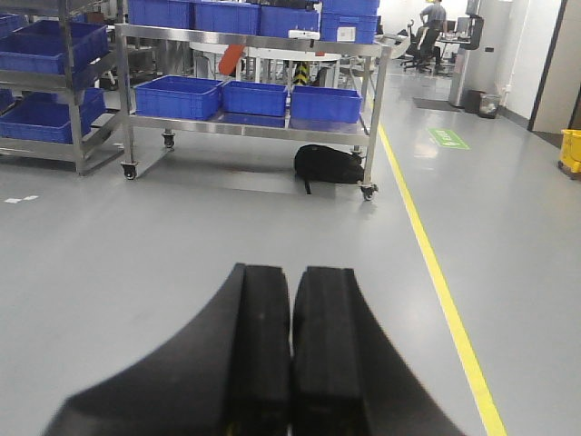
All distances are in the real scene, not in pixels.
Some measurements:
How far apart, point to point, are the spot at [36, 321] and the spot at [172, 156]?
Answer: Roughly 1.66 m in a straight line.
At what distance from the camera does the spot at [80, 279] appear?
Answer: It's 1.69 m away.
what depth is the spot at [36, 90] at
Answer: It's roughly 2.38 m from the lens.
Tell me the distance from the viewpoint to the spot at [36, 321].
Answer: Maybe 1.47 m.
